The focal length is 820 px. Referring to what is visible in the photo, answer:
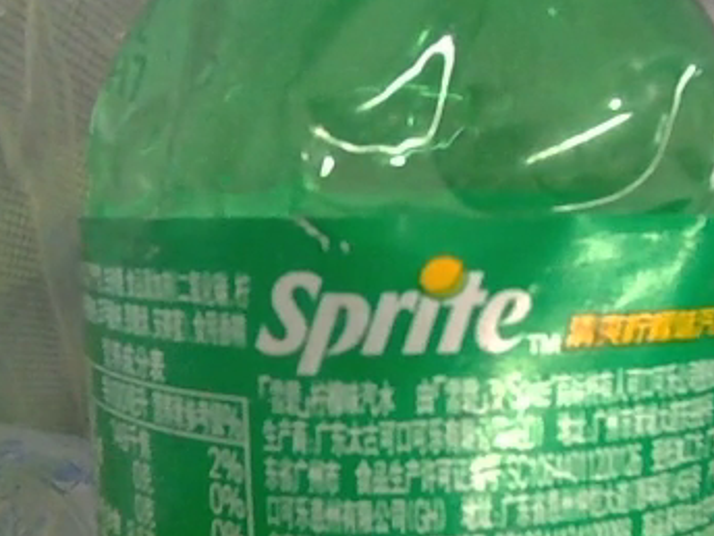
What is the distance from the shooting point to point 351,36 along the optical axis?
66 millimetres

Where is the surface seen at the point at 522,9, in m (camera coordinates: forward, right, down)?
(0.067, 0.014, -0.021)

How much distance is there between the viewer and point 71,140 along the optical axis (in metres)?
0.263

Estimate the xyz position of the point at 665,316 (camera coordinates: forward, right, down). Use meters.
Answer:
(0.058, 0.023, 0.004)

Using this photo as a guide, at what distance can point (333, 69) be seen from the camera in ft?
0.214

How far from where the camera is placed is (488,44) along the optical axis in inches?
2.57

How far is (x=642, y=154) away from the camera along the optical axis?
65 mm

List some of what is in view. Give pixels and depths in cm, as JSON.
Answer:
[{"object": "green Sprite bottle", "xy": [418, 298], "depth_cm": 5.4}]

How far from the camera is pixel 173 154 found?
0.221 ft

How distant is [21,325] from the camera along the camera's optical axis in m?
0.287

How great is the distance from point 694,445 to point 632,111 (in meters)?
0.027

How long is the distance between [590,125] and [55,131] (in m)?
0.225

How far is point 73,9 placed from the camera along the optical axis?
238 mm

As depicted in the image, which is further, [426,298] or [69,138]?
[69,138]

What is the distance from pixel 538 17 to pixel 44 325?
0.265 m

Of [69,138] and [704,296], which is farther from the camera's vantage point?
[69,138]
